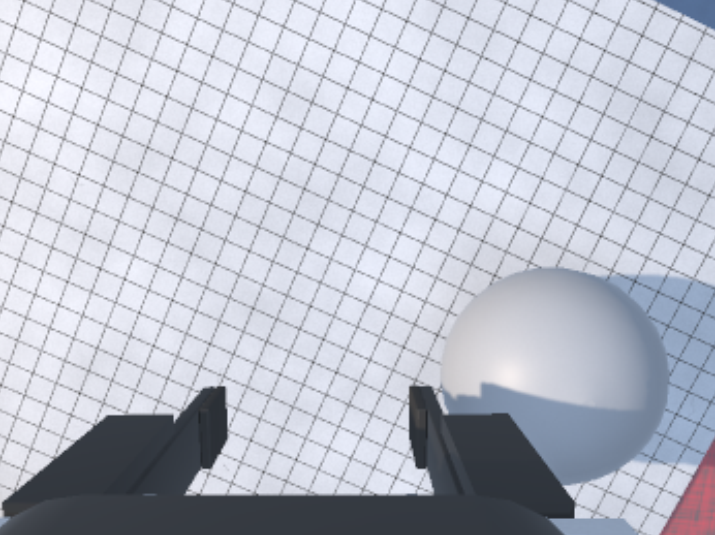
Query: Depth estimate for the ball at 561,368, please. Reply in plain English.
Result: About 16.5 cm.
Query: Depth estimate for the point at 271,116, please. Reply in plain English.
Result: About 22.3 cm.
Query: Depth estimate for the point at 459,397, please. Reply in plain English.
Result: About 18.2 cm.
Query: Depth estimate for the point at 432,224, please. Reply in plain English.
Result: About 22.6 cm.
